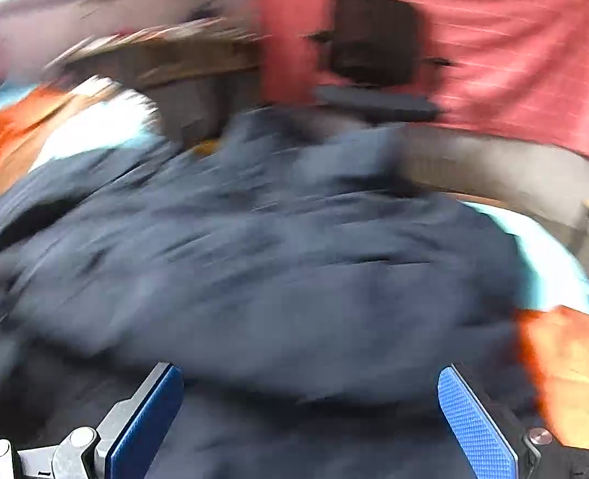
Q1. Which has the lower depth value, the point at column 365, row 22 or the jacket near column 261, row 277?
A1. The jacket near column 261, row 277 is nearer the lens.

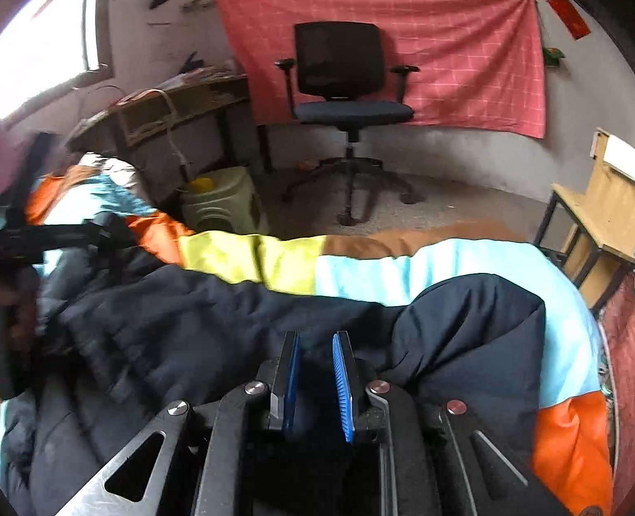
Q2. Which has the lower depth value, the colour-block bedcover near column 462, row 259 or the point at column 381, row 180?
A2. The colour-block bedcover near column 462, row 259 is nearer the lens.

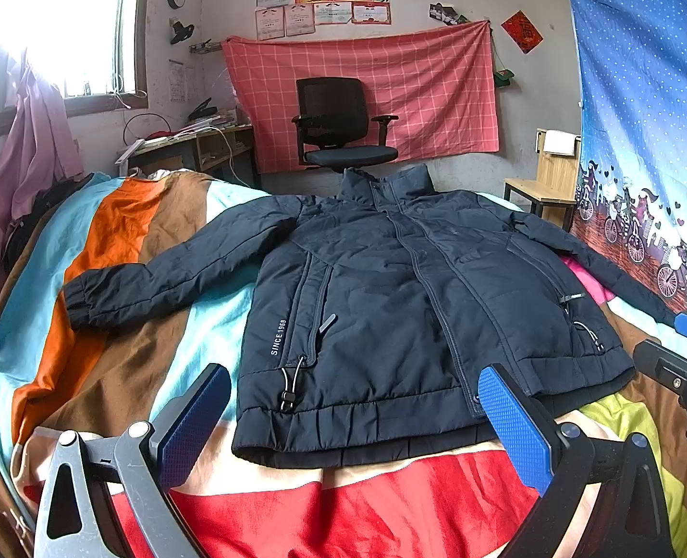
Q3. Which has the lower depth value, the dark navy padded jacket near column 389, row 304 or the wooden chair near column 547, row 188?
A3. The dark navy padded jacket is nearer the lens.

